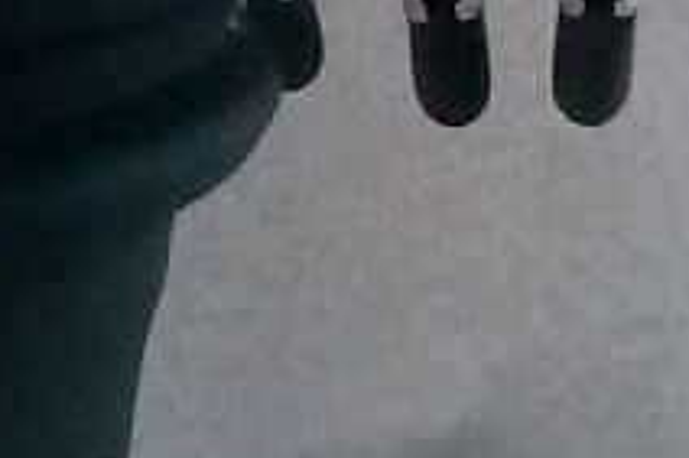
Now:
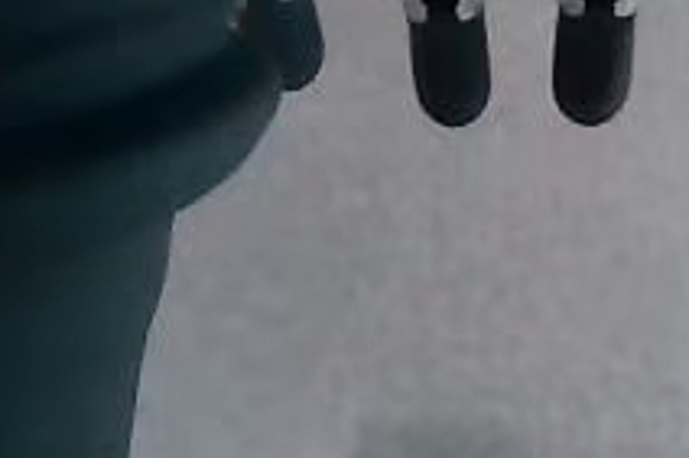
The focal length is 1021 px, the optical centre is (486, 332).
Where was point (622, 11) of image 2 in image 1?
on the gripper
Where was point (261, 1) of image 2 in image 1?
on the gripper
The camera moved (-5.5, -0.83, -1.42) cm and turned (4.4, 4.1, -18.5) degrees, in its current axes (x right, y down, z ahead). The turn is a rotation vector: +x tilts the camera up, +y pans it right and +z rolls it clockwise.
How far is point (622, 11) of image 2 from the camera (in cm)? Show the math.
In image 1: it moves with the camera, so can't triangulate
Depth ≈ 18.6 cm
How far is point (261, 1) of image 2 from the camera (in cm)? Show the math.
In image 1: it moves with the camera, so can't triangulate
Depth ≈ 14.8 cm
